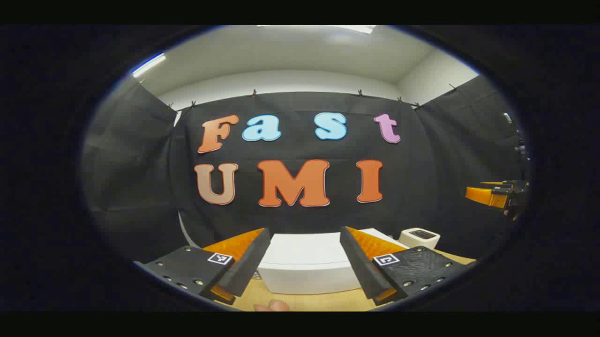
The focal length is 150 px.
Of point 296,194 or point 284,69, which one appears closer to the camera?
point 296,194

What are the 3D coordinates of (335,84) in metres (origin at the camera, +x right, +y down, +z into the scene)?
(0.358, -1.007, 1.249)

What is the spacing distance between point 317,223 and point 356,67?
1774 mm

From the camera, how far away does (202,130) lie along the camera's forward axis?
86.2 centimetres

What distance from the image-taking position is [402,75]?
1101 mm

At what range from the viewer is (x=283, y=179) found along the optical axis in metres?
0.786

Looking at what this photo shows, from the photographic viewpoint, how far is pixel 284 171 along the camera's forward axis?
0.792 meters

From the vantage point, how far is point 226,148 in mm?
827

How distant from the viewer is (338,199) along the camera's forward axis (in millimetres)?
764

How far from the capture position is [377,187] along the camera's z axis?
767 millimetres

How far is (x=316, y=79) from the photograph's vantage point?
1251 mm

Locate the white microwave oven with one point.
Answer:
(306, 267)

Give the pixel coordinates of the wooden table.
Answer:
(328, 301)

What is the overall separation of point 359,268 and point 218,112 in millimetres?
1180

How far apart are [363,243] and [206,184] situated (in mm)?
937

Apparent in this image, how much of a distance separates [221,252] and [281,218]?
0.725 meters

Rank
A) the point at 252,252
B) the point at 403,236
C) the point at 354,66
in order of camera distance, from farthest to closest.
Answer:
the point at 354,66, the point at 403,236, the point at 252,252

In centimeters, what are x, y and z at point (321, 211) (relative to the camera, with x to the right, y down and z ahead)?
(11.1, 24.4, 76.5)

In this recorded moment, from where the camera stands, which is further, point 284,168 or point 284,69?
point 284,69
